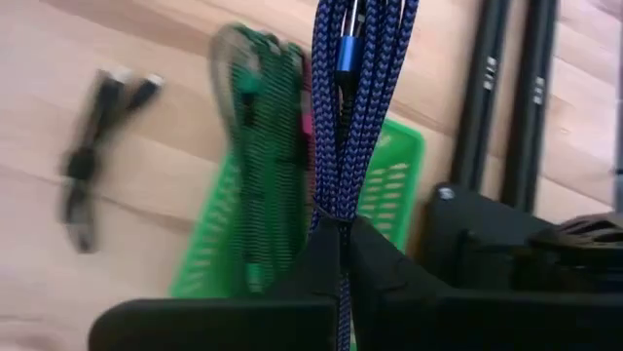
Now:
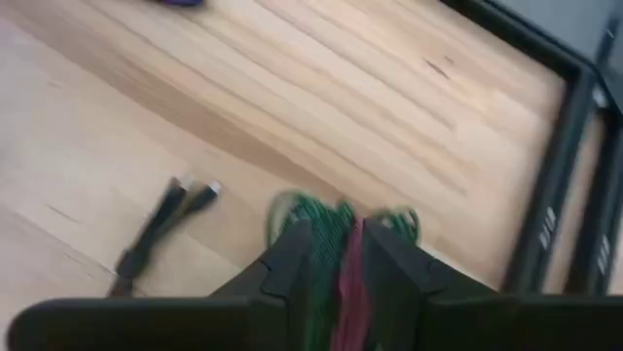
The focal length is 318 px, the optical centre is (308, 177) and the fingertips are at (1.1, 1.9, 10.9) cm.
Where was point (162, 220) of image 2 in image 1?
[102, 116]
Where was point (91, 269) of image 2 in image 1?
[33, 184]
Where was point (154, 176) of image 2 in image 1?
[80, 76]
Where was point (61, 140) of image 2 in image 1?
out of view
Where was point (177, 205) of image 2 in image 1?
[115, 99]
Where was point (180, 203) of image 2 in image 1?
[118, 97]
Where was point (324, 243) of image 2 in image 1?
[274, 86]
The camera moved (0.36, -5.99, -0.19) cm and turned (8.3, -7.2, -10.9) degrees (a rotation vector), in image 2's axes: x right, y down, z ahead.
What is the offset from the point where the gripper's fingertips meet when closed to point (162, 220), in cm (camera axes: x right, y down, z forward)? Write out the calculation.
Match in image 1: (102, 116)
Lens distortion: small
Without the rotation = (102, 116) rotated by (-8.3, 7.2, 10.9) degrees = (168, 134)
Parallax in y = 134 - 220 = -86 px
Pixels from centre = 134 - 177 = -43 px
Depth = (focal length · move down - pixels from centre · move ahead) / parallax = (318 · (-5.99) - (-43) · (-0.19)) / (-86) = (-1904.82 - 8.17) / (-86) = -1912.99 / (-86) = 22.2 cm
Right of the camera = (x - centre x) · depth / focal length = (162 - 308) · 22.2 / 318 = -10.2 cm
Down from the camera = (y - centre y) · depth / focal length = (220 - 177) · 22.2 / 318 = 3.0 cm
Offset = (right, down, depth) - fingertips = (-10.2, 3.0, 22.2) - (1.1, 1.9, 10.9) = (-11.3, 1.1, 11.3) cm
Would the fingertips close on that exact spot? no
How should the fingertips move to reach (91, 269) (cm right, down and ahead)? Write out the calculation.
Match in image 1: (33, 184)
Lens distortion: small
Without the rotation = (33, 184) rotated by (-8.3, 7.2, 10.9) degrees = (95, 183)
Parallax in y = 183 - 269 = -86 px
Pixels from centre = 183 - 177 = 6 px
Depth = (focal length · move down - pixels from centre · move ahead) / parallax = (318 · (-5.99) - 6 · (-0.19)) / (-86) = (-1904.82 - (-1.14)) / (-86) = -1903.68 / (-86) = 22.1 cm
Right of the camera ≈ -15.3 cm
Down from the camera ≈ 6.5 cm
Offset = (right, down, depth) - fingertips = (-15.3, 6.5, 22.1) - (1.1, 1.9, 10.9) = (-16.4, 4.6, 11.2) cm
Would the fingertips close on that exact spot? no
